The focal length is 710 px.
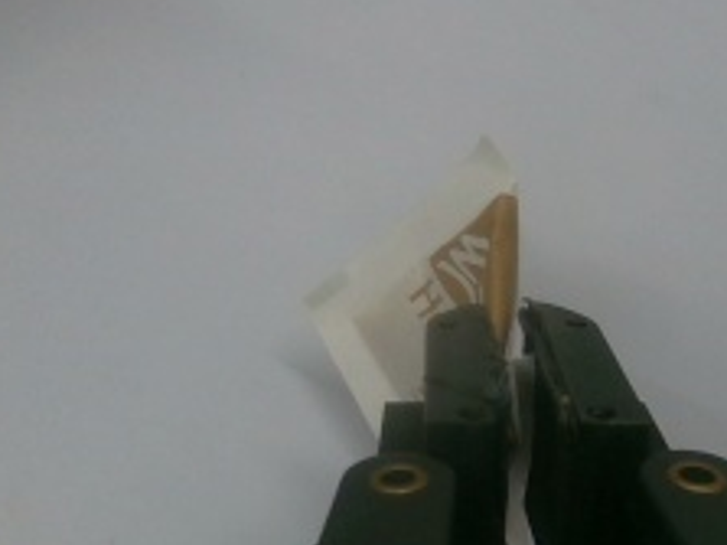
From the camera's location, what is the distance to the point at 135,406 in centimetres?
14.9

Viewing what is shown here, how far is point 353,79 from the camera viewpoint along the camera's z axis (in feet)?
0.701

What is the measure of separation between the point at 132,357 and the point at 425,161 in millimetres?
88

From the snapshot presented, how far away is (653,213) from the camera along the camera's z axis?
0.175m

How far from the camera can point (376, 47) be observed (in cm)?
22.4

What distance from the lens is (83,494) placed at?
0.138m

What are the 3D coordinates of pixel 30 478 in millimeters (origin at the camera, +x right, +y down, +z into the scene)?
(-63, 40, 141)

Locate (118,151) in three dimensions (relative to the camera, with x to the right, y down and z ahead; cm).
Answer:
(-6.4, -3.2, 19.8)

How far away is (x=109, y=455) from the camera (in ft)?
0.468

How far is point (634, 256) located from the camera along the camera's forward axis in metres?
0.167

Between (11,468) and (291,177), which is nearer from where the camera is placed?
(11,468)

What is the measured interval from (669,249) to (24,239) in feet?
0.513

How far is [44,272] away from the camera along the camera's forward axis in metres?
0.173

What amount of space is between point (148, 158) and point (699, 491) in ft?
0.549

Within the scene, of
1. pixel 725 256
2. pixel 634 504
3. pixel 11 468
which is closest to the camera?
pixel 634 504

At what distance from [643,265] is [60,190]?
0.147 m

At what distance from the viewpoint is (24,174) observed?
194 millimetres

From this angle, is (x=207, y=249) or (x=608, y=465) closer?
(x=608, y=465)

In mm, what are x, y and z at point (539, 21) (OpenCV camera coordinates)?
(58, -82, 230)

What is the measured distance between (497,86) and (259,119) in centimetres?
7.0

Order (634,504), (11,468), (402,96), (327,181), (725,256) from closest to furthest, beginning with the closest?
(634,504), (11,468), (725,256), (327,181), (402,96)

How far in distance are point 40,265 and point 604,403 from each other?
142mm

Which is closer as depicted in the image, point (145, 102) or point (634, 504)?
point (634, 504)
